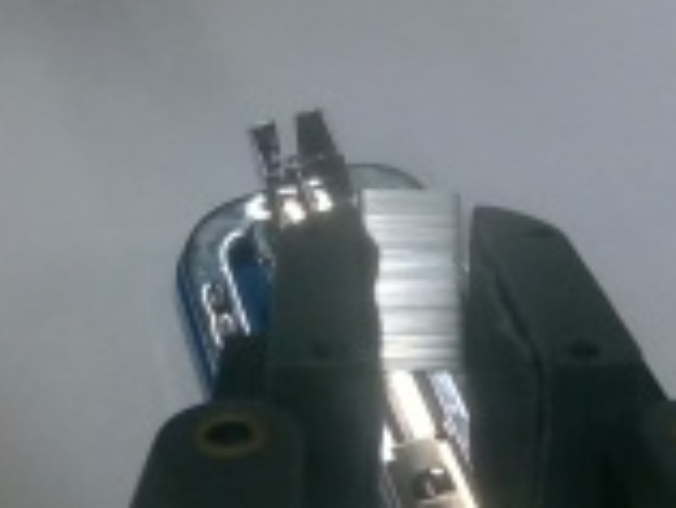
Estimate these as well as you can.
**Question:** Camera-to-surface at (187, 312) range (cm)? Number only.
**Answer:** 18.9

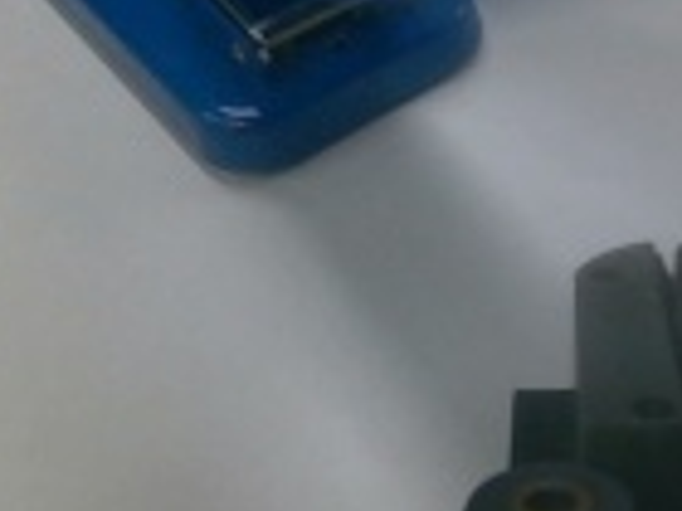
**Question:** Camera-to-surface at (479, 124) range (cm)? Number only.
**Answer:** 16.5

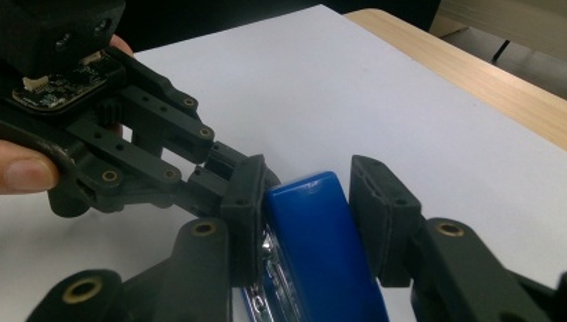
**Question:** Camera-to-surface at (393, 13) range (cm)? Number only.
**Answer:** 98.5

